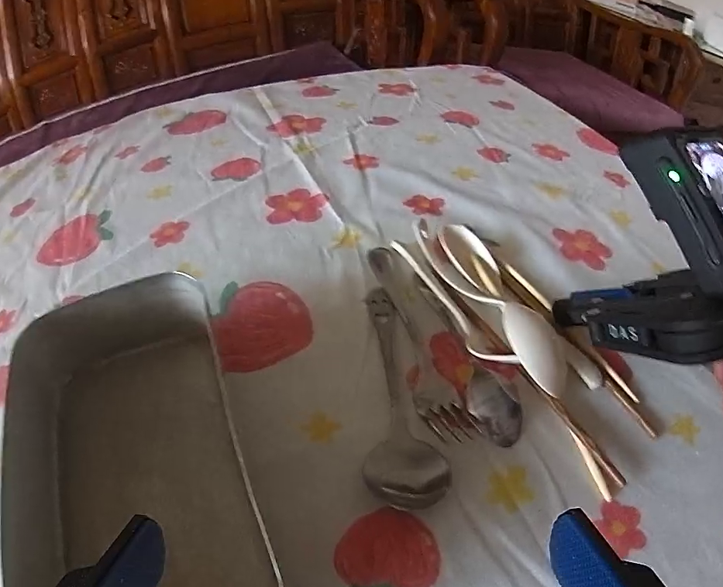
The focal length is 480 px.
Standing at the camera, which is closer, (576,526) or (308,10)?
(576,526)

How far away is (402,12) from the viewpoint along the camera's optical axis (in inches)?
33.31

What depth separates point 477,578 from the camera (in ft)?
0.613

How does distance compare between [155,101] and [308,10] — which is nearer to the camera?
[155,101]

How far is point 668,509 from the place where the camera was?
20.6 centimetres

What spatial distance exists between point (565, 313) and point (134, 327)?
0.274 meters

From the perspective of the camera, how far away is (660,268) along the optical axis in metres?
0.359

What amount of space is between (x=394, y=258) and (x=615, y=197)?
0.268 m

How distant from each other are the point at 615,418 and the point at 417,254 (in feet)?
0.599

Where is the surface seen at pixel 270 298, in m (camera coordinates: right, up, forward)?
(-0.062, -0.003, 0.319)

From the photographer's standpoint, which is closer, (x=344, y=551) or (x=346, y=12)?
(x=344, y=551)

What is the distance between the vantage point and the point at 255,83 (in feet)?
3.212

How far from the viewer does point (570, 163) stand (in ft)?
1.594

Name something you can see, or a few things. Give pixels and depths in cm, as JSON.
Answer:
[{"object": "grey metal tray", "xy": [126, 445], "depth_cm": 23.5}, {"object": "fork", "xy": [440, 410], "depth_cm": 25.5}, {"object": "metal spoon", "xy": [405, 468], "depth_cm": 22.3}]

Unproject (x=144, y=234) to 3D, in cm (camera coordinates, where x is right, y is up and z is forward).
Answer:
(-18.6, 5.7, 38.2)

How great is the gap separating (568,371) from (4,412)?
32.5cm

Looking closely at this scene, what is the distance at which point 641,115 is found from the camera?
95.0 centimetres

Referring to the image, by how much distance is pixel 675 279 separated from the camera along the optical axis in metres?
0.241
